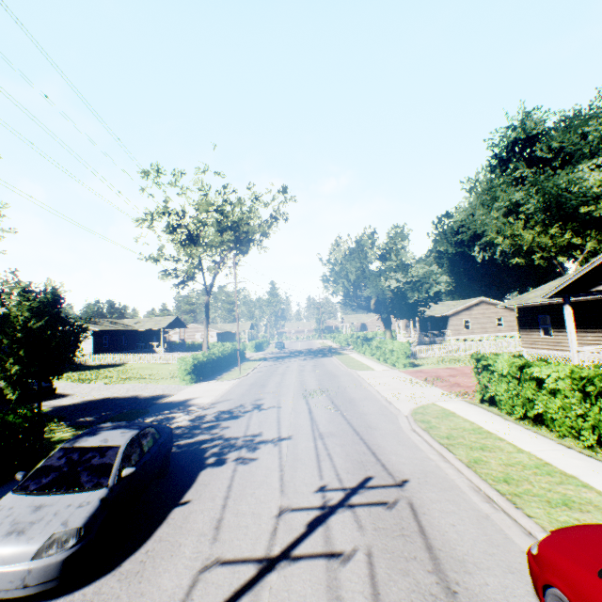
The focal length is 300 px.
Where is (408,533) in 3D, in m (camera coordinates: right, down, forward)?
(1.91, 4.12, 5.33)

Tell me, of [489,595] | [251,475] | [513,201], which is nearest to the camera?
[489,595]

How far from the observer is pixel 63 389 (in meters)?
20.9

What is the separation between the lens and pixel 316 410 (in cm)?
1369

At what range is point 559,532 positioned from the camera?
383cm

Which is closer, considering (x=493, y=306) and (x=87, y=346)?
(x=87, y=346)

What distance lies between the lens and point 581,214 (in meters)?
41.3

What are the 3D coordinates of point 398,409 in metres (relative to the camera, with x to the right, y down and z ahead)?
(4.17, 4.66, 12.91)

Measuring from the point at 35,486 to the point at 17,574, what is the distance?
1.60 metres

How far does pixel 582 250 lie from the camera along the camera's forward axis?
148 ft

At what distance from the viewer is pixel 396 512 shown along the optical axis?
5.97 metres

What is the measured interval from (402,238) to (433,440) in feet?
89.4

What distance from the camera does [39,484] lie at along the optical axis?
556cm

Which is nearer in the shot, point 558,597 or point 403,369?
point 558,597

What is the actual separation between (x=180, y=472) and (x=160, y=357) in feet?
106

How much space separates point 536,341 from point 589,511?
20457 millimetres

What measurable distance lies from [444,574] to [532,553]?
1.33m

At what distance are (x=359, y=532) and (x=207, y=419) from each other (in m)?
9.71

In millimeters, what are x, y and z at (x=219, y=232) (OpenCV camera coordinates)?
(-8802, -7377, 32562)

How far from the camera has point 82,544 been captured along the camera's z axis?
15.6 ft

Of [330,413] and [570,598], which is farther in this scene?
[330,413]

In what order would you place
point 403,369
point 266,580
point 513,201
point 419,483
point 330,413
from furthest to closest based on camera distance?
point 513,201
point 403,369
point 330,413
point 419,483
point 266,580

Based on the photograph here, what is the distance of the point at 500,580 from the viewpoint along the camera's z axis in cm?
427
